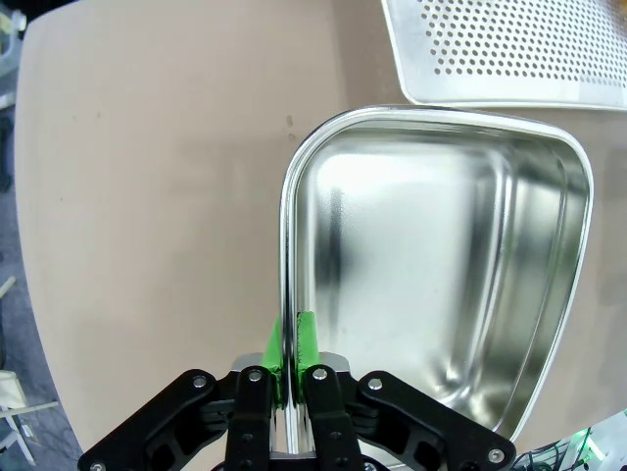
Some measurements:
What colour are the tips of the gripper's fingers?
Bright green

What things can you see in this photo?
A deep metal container, a perforated metal tray, a table and the robot's gripper, with part of the floor and some clutter at the edges.

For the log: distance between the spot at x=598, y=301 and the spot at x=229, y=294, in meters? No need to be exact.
Roughly 0.43 m

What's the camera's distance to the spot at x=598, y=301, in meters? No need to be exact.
Roughly 0.34 m

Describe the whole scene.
A gripper is closed around the rim of an empty, shiny metal container on a plain beige table. A tray with rows of small holes is partly in view at the top right. Past the table's edge on the left, there is a grey floor with some blurry objects.

